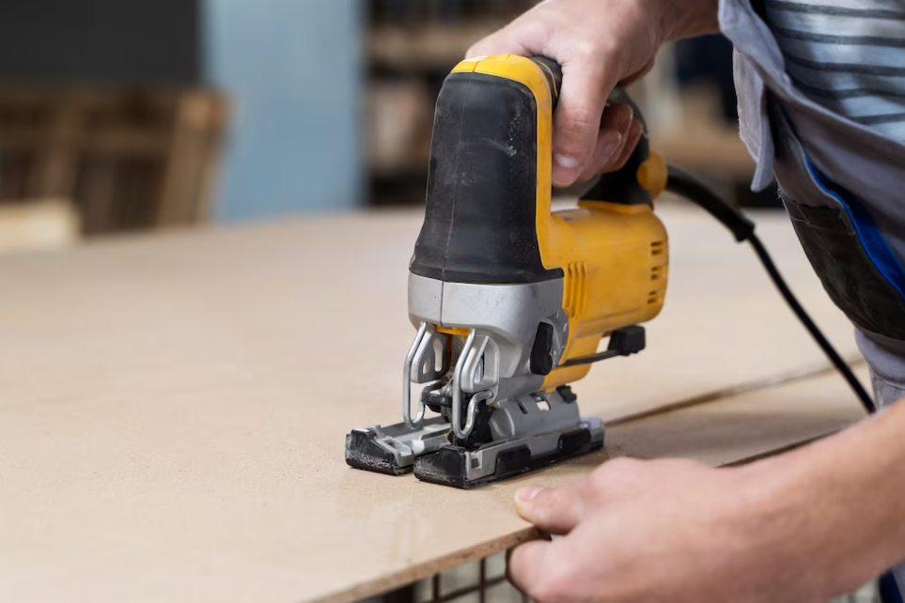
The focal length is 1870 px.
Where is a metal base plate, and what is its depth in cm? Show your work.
Location: (503, 458)
Edges: (414, 473), (602, 440)
Size in the image = sqrt((602 - 414)^2 + (473 - 440)^2) = 191 px
Real size ≈ 9.1 cm
Depth = focal length * real size / size in the image = 1870 * 9.1 / 191 = 89.1 cm
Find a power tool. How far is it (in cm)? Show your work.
Location: (525, 285)
Edges: (465, 487), (559, 67)
Size in the image = sqrt((559 - 465)^2 + (487 - 67)^2) = 430 px
Real size ≈ 20.6 cm
Depth = focal length * real size / size in the image = 1870 * 20.6 / 430 = 89.6 cm
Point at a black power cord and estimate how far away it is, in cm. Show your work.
Location: (749, 236)
Edges: (670, 166), (875, 410)
Size in the image = sqrt((875 - 670)^2 + (410 - 166)^2) = 319 px
Real size ≈ 18.5 cm
Depth = focal length * real size / size in the image = 1870 * 18.5 / 319 = 108.4 cm
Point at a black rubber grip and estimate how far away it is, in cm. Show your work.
Location: (482, 186)
Edges: (478, 282), (486, 75)
Size in the image = sqrt((486 - 478)^2 + (282 - 75)^2) = 207 px
Real size ≈ 9.7 cm
Depth = focal length * real size / size in the image = 1870 * 9.7 / 207 = 87.6 cm
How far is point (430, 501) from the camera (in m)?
0.86
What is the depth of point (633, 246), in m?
0.97
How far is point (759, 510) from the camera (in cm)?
76.0
